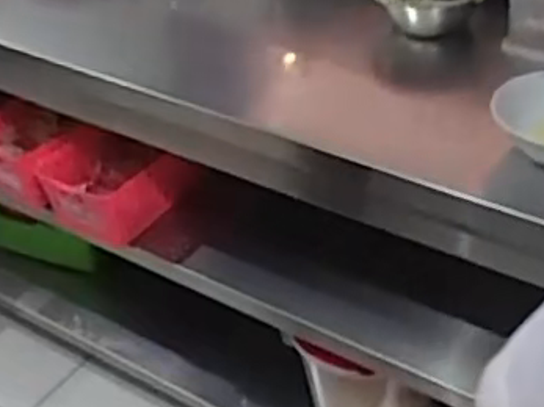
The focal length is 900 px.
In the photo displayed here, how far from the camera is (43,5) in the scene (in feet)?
5.372

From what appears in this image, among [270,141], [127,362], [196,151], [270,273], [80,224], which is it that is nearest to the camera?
[270,141]

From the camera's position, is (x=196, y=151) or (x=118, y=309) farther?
(x=118, y=309)

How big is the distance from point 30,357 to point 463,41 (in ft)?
4.043

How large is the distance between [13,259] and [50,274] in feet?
0.383

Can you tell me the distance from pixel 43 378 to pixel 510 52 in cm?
124.5

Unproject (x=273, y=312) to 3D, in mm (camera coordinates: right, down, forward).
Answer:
(2, 162, 1330)

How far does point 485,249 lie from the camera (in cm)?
103.0

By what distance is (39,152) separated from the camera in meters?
1.512

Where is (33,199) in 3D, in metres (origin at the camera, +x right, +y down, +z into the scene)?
(-0.406, -0.005, 1.559)

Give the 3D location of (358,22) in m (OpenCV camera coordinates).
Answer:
(0.130, -0.270, 1.358)

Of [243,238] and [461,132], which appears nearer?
[461,132]

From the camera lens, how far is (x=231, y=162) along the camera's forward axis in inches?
46.73

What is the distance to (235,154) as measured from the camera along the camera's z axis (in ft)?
3.823

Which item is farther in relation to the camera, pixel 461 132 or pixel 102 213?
pixel 102 213

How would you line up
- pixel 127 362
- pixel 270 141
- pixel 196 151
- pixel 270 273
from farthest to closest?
1. pixel 127 362
2. pixel 270 273
3. pixel 196 151
4. pixel 270 141

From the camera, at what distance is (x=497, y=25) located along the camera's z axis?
1.203 meters

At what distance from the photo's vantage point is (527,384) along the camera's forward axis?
15.82 inches

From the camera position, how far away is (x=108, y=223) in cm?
148.4

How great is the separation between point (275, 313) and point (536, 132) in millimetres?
506

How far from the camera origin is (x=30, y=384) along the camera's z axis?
1.943 m

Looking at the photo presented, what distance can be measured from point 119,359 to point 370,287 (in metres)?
0.675

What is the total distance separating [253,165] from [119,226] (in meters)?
0.410
